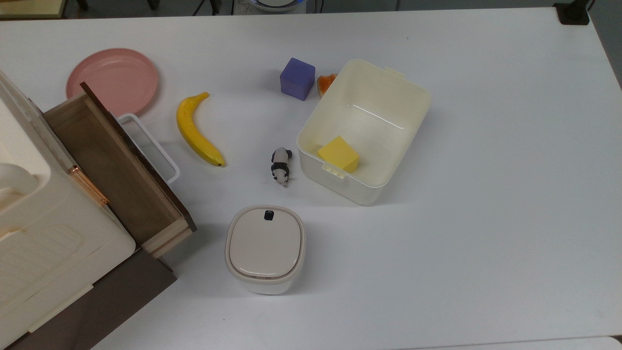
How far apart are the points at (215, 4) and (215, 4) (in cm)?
0.1
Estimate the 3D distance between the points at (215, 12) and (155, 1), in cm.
9.1
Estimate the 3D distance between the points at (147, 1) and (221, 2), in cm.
10.3
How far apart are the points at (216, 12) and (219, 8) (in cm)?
0.8
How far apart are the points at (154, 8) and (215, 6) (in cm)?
9.3
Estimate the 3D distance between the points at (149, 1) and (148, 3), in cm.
1.2
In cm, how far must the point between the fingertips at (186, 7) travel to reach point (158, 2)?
4.3
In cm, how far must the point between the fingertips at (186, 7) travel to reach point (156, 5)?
4.3
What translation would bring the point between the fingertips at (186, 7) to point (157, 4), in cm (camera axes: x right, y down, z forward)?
-4.3, -0.6, 0.4
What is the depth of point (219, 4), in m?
0.59
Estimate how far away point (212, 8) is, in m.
0.60
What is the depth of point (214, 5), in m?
0.59
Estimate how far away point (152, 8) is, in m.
0.61
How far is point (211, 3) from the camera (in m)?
0.59
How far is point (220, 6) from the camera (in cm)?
59.8
